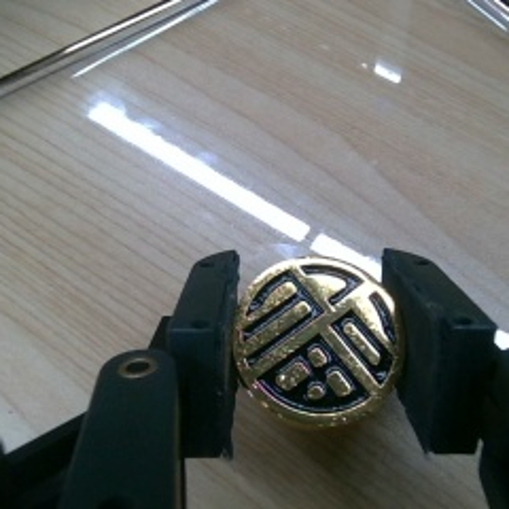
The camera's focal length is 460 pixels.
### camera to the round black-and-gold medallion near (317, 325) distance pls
7.7 centimeters

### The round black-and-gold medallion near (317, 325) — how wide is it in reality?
2.8 centimeters

